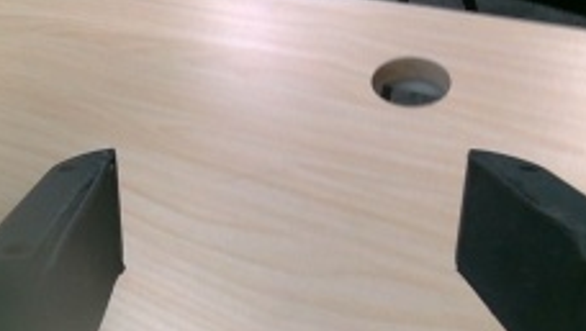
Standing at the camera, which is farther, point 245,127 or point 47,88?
point 47,88

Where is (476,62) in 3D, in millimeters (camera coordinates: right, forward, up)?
(121, 381, 69)

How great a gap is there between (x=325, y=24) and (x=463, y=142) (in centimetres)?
15.2

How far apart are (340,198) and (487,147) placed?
9.0 centimetres

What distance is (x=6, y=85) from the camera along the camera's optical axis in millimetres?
418

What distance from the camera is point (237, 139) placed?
35.3 cm

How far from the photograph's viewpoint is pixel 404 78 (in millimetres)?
395

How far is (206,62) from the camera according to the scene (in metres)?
0.410

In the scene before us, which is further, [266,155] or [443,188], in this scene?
[266,155]

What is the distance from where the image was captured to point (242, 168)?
337 mm

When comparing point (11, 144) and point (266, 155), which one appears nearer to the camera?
point (266, 155)

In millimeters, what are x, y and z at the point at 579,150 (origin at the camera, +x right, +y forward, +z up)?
(157, 323, 9)

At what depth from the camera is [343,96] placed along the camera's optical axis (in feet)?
1.216

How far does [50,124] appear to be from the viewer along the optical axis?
15.03 inches

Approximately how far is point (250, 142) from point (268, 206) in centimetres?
5.3

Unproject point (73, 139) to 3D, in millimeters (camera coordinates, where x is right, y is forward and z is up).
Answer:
(-150, 368, 18)

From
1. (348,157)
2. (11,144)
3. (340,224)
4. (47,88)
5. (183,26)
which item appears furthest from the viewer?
(183,26)

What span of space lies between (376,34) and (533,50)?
4.10 inches

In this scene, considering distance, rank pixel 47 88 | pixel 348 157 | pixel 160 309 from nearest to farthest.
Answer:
pixel 160 309 < pixel 348 157 < pixel 47 88

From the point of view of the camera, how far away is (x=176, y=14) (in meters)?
0.460

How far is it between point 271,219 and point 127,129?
12.9 cm

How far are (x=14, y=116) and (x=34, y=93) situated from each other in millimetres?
26

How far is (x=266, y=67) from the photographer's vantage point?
1.312 ft
